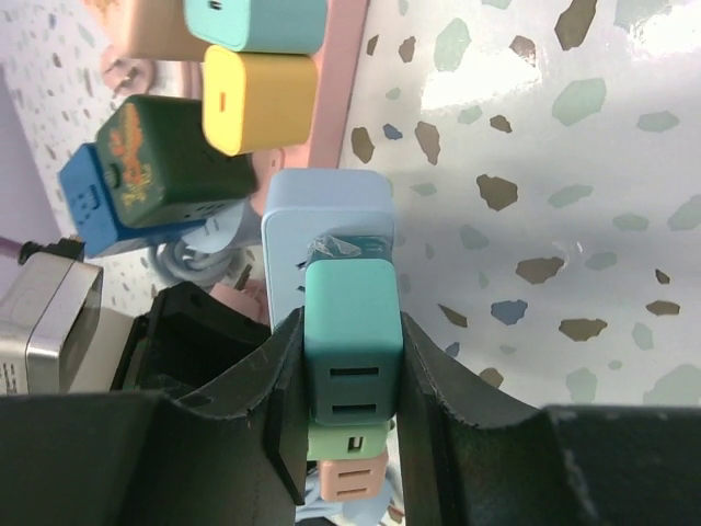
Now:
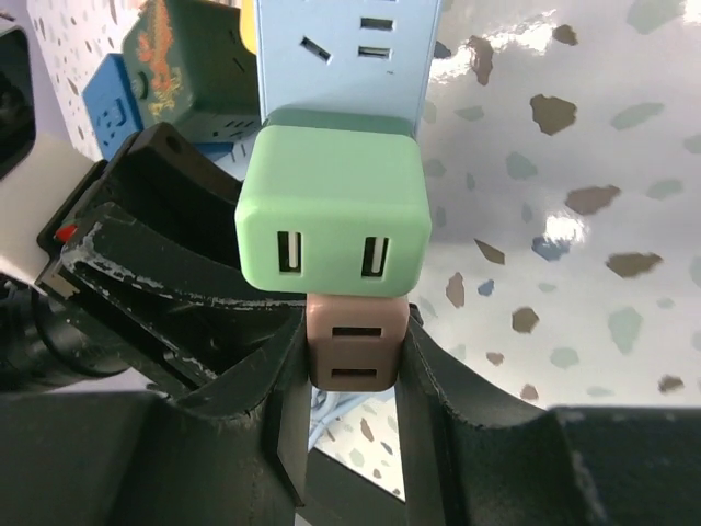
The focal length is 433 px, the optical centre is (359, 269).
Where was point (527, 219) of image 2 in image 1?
[484, 286]
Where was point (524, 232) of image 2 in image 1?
[482, 298]
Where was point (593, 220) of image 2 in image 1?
[543, 289]
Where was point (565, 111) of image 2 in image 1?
[508, 190]
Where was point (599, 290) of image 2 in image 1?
[555, 352]
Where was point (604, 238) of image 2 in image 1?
[554, 305]
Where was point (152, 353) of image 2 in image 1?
moved
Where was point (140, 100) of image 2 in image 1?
[113, 189]
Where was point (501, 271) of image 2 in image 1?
[465, 333]
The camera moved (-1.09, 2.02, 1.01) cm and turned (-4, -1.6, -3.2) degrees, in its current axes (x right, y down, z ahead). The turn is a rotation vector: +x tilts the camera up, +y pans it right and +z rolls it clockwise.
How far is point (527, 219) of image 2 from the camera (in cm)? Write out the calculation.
Match in image 1: (484, 286)
Lens distortion: small
Without the rotation = (484, 286) rotated by (4, 1.6, 3.2) degrees = (497, 263)
Parallax in y = 263 - 219 = 44 px
Pixels from centre = 263 - 269 = -6 px
Depth = (focal length * move down - pixels from centre * move ahead) / parallax = (433 * 2.02 - (-6) * 1.01) / 44 = (874.66 - (-6.06)) / 44 = 880.72 / 44 = 20.0 cm
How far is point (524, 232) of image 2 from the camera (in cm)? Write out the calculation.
Match in image 1: (482, 298)
Lens distortion: small
Without the rotation = (482, 298) rotated by (4, 1.6, 3.2) degrees = (494, 275)
Parallax in y = 275 - 232 = 43 px
Pixels from centre = 275 - 269 = 6 px
Depth = (focal length * move down - pixels from centre * move ahead) / parallax = (433 * 2.02 - 6 * 1.01) / 43 = (874.66 - 6.06) / 43 = 868.6 / 43 = 20.2 cm
